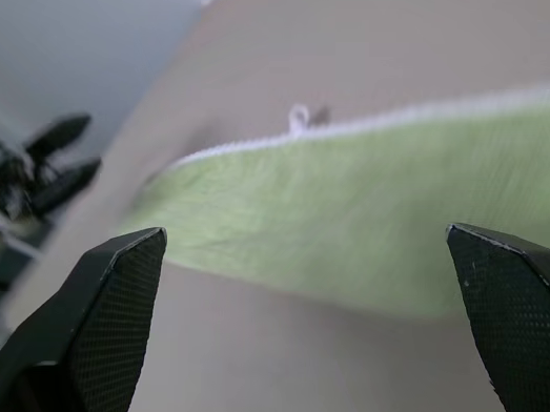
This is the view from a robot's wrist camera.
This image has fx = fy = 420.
Query: Which one's further back, the spot at pixel (72,134) or the spot at pixel (101,341)?
Result: the spot at pixel (72,134)
Query: How far back from the lens is the spot at pixel (243,142)?
Result: 370 mm
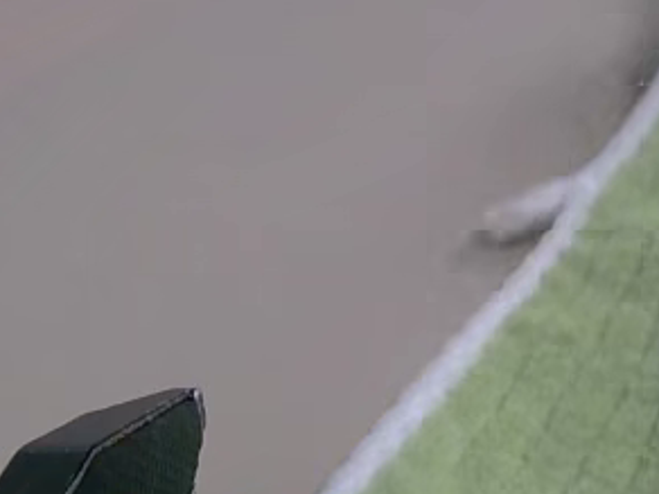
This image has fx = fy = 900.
Query: Which one's further back, the spot at pixel (93,438) or the spot at pixel (477,429)?
Result: the spot at pixel (477,429)
Query: How far back from the lens is the spot at pixel (159,404)?
Result: 95 mm
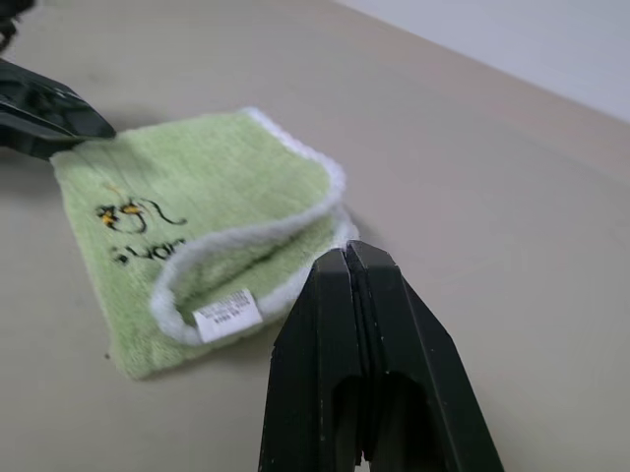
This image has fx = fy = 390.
Query: Which one's further back, the spot at pixel (94,243) or the small white tag located at (226,316)?
Result: the spot at pixel (94,243)
Query: How far back from the lens is the spot at pixel (377,292)?
Result: 71 mm
